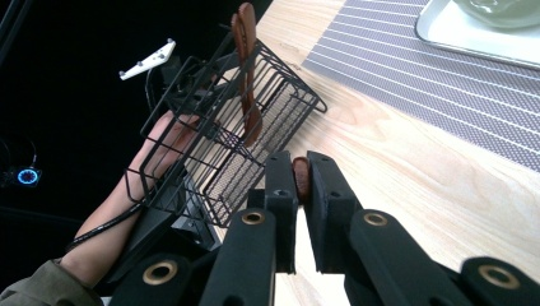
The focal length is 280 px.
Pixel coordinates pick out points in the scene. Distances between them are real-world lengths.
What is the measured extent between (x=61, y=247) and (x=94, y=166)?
0.34 meters

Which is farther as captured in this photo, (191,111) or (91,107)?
(91,107)

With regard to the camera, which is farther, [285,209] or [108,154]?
[108,154]

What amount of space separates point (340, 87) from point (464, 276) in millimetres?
313

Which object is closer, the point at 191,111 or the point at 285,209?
the point at 285,209

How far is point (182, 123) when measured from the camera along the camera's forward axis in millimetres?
422

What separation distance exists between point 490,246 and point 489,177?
2.00 inches

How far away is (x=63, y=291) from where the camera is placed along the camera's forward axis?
1.418 feet

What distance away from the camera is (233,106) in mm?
496

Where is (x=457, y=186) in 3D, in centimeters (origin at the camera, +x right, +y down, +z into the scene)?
(15.1, 2.7, 22.1)

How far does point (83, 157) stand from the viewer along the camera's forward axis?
1138 millimetres

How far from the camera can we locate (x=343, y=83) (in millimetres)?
344

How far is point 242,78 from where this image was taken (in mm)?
269

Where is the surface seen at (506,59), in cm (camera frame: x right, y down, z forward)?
(19.1, -7.5, 22.2)

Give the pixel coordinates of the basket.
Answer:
[190, 149]

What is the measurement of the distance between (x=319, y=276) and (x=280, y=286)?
0.05 m

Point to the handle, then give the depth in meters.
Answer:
(302, 182), 0.098 meters

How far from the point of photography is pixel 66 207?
1.11 meters

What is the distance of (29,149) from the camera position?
102.5cm
